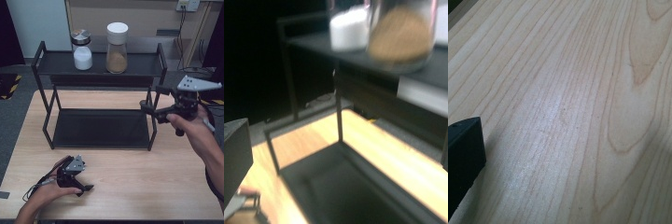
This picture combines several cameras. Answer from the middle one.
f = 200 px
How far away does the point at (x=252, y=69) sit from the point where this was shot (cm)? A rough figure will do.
120 cm
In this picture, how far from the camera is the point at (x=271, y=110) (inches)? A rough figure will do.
55 in
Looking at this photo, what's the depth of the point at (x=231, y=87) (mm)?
1180 mm
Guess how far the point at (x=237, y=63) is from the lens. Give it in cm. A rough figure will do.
113 cm
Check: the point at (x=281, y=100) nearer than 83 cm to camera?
no
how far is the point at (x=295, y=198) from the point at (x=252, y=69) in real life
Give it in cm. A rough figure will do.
102 cm
